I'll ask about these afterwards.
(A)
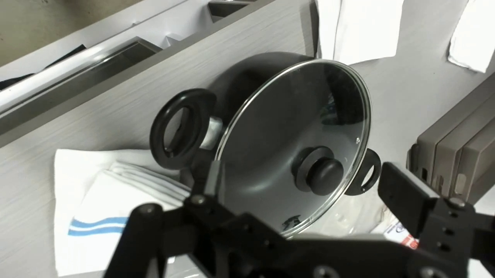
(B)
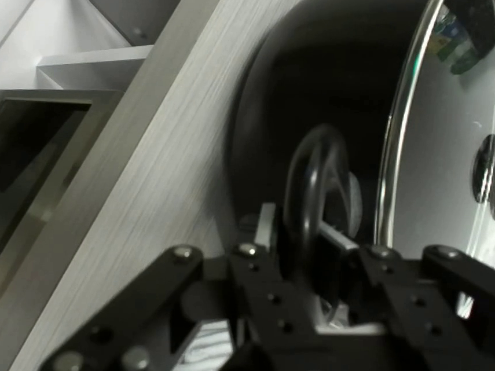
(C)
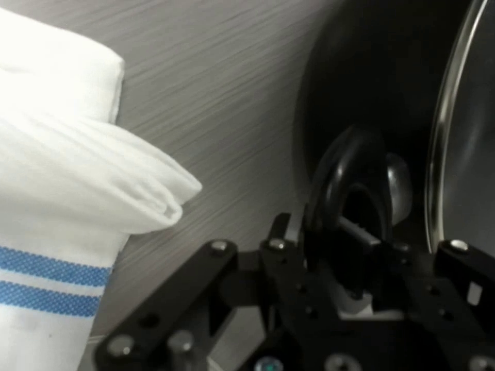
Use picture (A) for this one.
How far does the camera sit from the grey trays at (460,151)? 66.9 cm
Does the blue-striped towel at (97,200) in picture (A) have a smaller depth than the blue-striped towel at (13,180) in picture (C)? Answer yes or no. no
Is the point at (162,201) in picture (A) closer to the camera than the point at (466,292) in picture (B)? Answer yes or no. no
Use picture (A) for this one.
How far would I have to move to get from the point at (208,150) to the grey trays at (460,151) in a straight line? 65.7 cm
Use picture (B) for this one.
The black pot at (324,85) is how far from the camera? 21.8 cm
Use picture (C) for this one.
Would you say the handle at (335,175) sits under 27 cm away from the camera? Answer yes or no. yes
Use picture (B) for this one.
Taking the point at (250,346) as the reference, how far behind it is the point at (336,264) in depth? 5.7 cm
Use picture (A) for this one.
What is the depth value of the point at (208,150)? 29.6 cm
